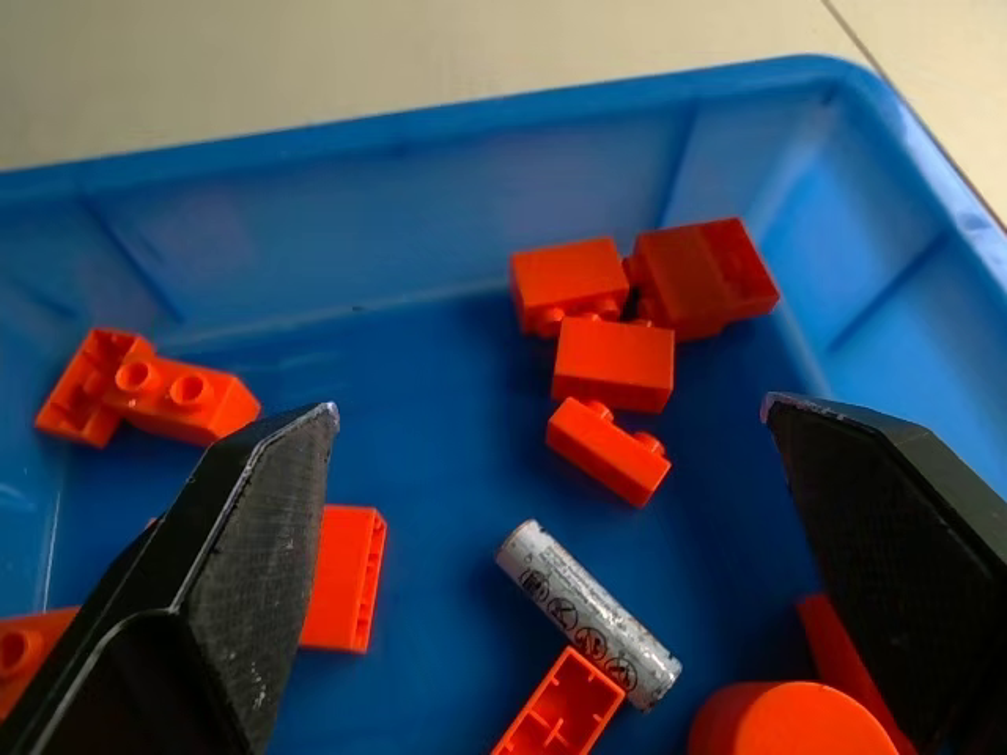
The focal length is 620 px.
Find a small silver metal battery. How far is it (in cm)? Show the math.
Location: (592, 614)
Edge pixels: (509, 537), (665, 692)
Apparent size = sqrt((665 - 509)^2 + (692 - 537)^2) = 220 px
True size: about 4.7 cm
Distance = focal length * true size / apparent size = 620 * 4.7 / 220 = 13.2 cm
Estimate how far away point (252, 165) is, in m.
0.147
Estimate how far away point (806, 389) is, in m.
0.181
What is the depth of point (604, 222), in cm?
19.0
